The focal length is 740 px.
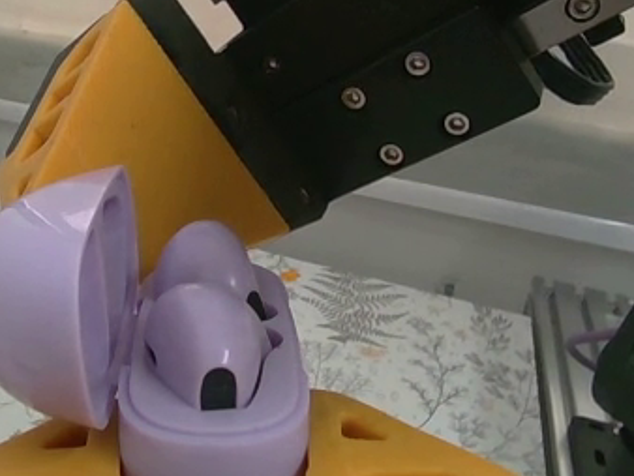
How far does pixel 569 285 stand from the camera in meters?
0.810

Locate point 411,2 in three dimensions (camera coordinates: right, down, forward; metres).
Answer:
(0.019, -0.046, 0.146)

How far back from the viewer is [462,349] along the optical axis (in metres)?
0.665

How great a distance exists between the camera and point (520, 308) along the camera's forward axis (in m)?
0.861

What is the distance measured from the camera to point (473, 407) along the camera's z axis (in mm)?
593

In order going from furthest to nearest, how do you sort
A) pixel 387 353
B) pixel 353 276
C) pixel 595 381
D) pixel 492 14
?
pixel 353 276, pixel 387 353, pixel 595 381, pixel 492 14

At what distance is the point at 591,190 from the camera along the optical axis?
31.87 inches

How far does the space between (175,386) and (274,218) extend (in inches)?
3.33

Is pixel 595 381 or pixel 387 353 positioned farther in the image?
pixel 387 353

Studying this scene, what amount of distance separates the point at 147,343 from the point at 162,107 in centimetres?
6.9

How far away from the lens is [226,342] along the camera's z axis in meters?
0.073

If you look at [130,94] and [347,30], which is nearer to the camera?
[130,94]

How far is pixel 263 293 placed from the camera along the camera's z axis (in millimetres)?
88

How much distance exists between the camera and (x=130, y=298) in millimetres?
85

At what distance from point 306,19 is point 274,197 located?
3.8 cm

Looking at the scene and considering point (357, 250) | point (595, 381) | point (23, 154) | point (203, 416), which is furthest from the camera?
point (357, 250)

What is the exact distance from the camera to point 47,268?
6.9cm

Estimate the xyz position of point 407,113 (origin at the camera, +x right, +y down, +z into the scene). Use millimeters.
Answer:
(18, -26, 155)

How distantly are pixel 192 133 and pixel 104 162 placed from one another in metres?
0.025

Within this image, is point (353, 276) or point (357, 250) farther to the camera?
point (357, 250)

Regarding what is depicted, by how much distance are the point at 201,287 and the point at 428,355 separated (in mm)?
589

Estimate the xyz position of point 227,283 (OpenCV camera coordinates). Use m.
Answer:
(-0.010, 0.005, 0.083)

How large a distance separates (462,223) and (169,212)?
28.80 inches
